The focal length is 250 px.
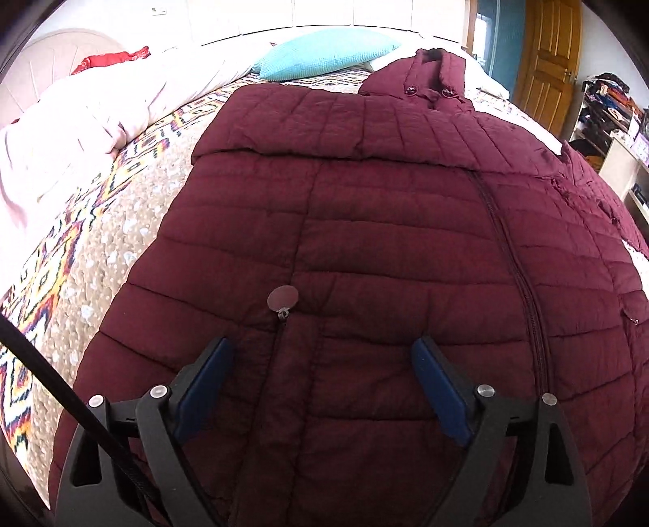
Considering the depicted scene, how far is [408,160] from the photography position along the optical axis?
0.188 metres

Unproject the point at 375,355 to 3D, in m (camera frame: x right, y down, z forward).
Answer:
(0.024, 0.039, 0.108)

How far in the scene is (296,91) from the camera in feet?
0.783

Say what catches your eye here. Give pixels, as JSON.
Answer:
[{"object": "patterned bedspread", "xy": [101, 243]}]

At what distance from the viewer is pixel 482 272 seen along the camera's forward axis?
12.6 centimetres

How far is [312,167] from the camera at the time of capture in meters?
0.187

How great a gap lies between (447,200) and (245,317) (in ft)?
0.508

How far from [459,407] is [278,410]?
0.236 feet

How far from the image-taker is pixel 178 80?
0.406m

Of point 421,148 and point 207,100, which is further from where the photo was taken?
point 207,100

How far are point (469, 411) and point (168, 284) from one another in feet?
0.498

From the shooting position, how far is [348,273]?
0.429 feet

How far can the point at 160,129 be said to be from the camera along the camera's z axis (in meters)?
0.397

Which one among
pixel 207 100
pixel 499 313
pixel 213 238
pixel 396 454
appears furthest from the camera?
pixel 207 100

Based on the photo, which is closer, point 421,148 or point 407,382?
point 407,382

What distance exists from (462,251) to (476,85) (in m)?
0.839

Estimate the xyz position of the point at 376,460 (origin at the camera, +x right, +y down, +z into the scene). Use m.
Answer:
(0.022, 0.080, 0.081)

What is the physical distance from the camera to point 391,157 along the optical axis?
0.188m
